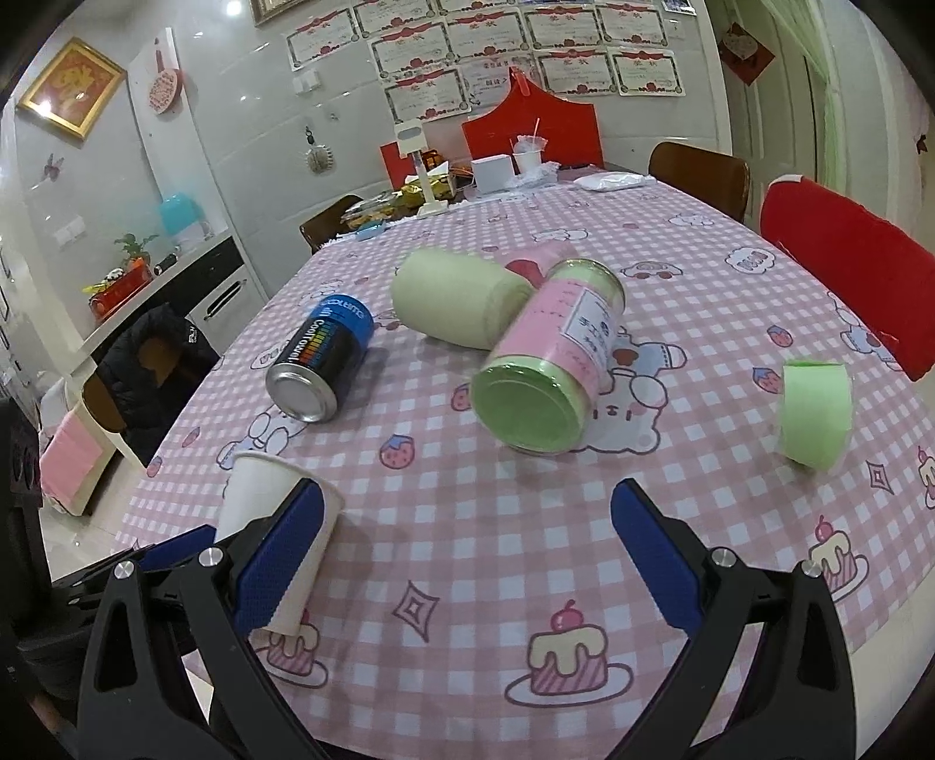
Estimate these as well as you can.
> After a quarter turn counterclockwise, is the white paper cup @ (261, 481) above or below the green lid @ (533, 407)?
below
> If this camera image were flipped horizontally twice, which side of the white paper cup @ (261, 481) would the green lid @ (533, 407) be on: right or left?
right
